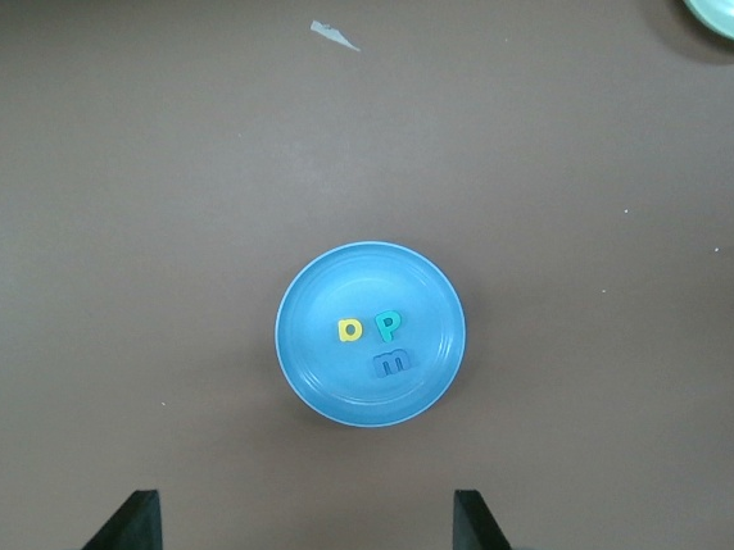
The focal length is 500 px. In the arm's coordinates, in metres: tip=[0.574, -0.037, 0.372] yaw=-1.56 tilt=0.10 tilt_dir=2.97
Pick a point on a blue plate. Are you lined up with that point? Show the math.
Blue plate: pixel (311, 385)
Spot straight below the gripper: (336, 308)
Error right in the picture ≈ -0.029 m
Error up in the picture ≈ -0.082 m
Picture right, in the arm's axes = (cos(yaw), sin(yaw)) = (cos(-1.56), sin(-1.56)) = (0.011, -1.000)
Picture up, in the arm's axes = (-sin(yaw), cos(yaw)) = (1.000, 0.011)
Move = error right × picture right + error up × picture up = -0.029 × (0.011, -1.000) + (-0.082) × (1.000, 0.011) = (-0.082, 0.028) m
New position = tip + move = (0.574, -0.037) + (-0.082, 0.028) = (0.492, -0.009) m
Distance to move = √((-0.082)² + 0.028²) = 0.087 m
Lined up (within 0.02 m)? 0.087 ≥ 0.02, so no
